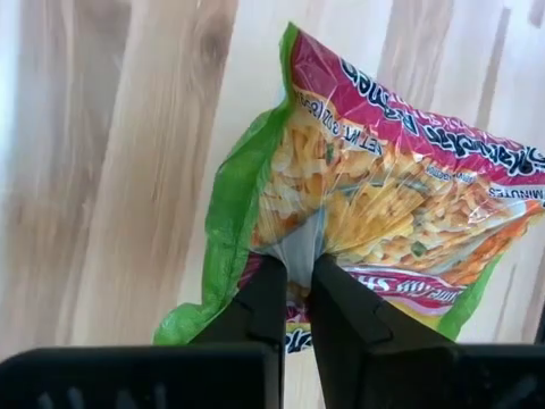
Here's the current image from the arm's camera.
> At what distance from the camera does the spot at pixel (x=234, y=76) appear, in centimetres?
17.2 centimetres.
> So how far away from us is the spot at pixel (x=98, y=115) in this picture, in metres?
0.148 metres.
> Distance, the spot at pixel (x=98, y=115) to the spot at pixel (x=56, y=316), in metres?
0.086 metres.
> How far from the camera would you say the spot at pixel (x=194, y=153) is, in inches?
6.6 inches.
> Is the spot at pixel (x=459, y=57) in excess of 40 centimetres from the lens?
No.
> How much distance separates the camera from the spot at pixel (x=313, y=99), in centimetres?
9.1 centimetres.
